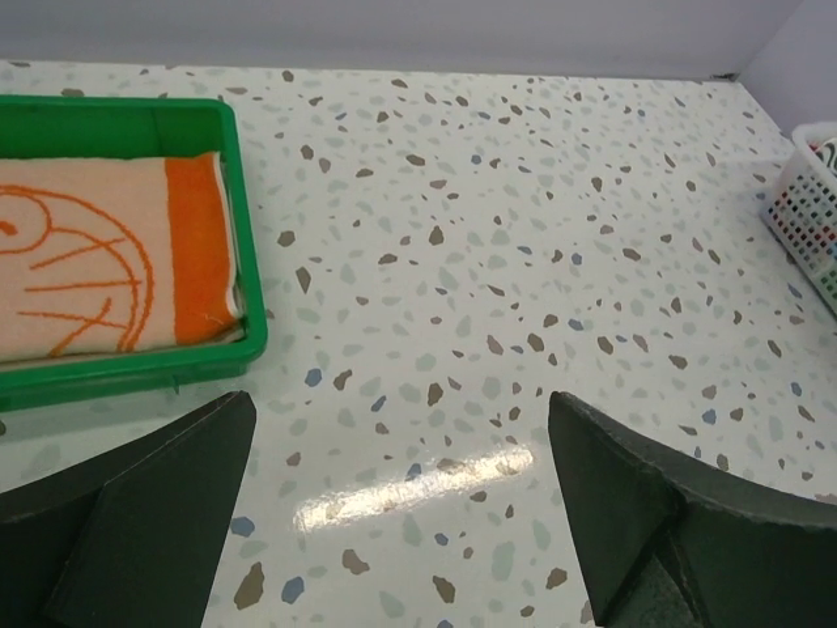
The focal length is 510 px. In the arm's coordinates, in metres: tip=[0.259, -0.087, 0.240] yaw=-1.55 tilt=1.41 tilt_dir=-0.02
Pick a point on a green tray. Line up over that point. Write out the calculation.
Green tray: at (39, 124)
Going straight down, the gripper lands at: (336, 536)
Error right in the picture ≈ -0.258 m
Error up in the picture ≈ 0.282 m
Picture right, in the arm's axes = (cos(yaw), sin(yaw)) = (cos(-1.55), sin(-1.55)) = (0.021, -1.000)
Picture up, in the arm's axes = (-sin(yaw), cos(yaw)) = (1.000, 0.021)
Move = error right × picture right + error up × picture up = -0.258 × (0.021, -1.000) + 0.282 × (1.000, 0.021) = (0.277, 0.264) m
Target = tip + move = (0.259, -0.087) + (0.277, 0.264) = (0.536, 0.177) m
Distance to move = √(0.277² + 0.264²) = 0.383 m
Lined up before the move (within 0.02 m)? 0.383 ≥ 0.02, so no
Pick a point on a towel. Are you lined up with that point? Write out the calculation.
Towel: at (118, 254)
Going straight down, the gripper lands at: (336, 536)
Error right in the picture ≈ -0.179 m
Error up in the picture ≈ 0.184 m
Picture right, in the arm's axes = (cos(yaw), sin(yaw)) = (cos(-1.55), sin(-1.55)) = (0.021, -1.000)
Picture up, in the arm's axes = (-sin(yaw), cos(yaw)) = (1.000, 0.021)
Move = error right × picture right + error up × picture up = -0.179 × (0.021, -1.000) + 0.184 × (1.000, 0.021) = (0.180, 0.183) m
Target = tip + move = (0.259, -0.087) + (0.180, 0.183) = (0.439, 0.096) m
Distance to move = √(0.180² + 0.183²) = 0.257 m
Lined up (within 0.02 m)? 0.257 ≥ 0.02, so no
